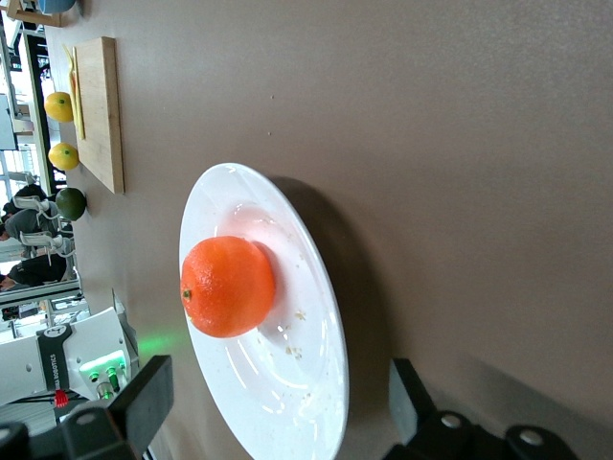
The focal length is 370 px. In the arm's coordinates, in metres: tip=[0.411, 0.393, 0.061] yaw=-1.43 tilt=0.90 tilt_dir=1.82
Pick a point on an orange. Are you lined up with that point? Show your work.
Orange: at (226, 277)
Where the gripper would land if lowered straight down: (336, 343)
Error right in the picture ≈ -0.088 m
Error up in the picture ≈ 0.015 m
Picture right, in the arm's axes = (cos(yaw), sin(yaw)) = (cos(-1.43), sin(-1.43)) = (0.140, -0.990)
Picture up, in the arm's axes = (-sin(yaw), cos(yaw)) = (0.990, 0.140)
Move = error right × picture right + error up × picture up = -0.088 × (0.140, -0.990) + 0.015 × (0.990, 0.140) = (0.003, 0.089) m
Goal = tip + move = (0.411, 0.393) + (0.003, 0.089) = (0.414, 0.482) m
Distance to move = √(0.003² + 0.089²) = 0.089 m
Lined up (within 0.02 m)? 0.089 ≥ 0.02, so no
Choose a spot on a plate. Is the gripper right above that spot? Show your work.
Plate: at (278, 378)
Where the gripper would land if lowered straight down: (336, 343)
Error right in the picture ≈ -0.093 m
Error up in the picture ≈ -0.077 m
Picture right, in the arm's axes = (cos(yaw), sin(yaw)) = (cos(-1.43), sin(-1.43)) = (0.140, -0.990)
Picture up, in the arm's axes = (-sin(yaw), cos(yaw)) = (0.990, 0.140)
Move = error right × picture right + error up × picture up = -0.093 × (0.140, -0.990) + (-0.077) × (0.990, 0.140) = (-0.089, 0.081) m
Goal = tip + move = (0.411, 0.393) + (-0.089, 0.081) = (0.322, 0.474) m
Distance to move = √((-0.089)² + 0.081²) = 0.120 m
Lined up (within 0.02 m)? 0.120 ≥ 0.02, so no
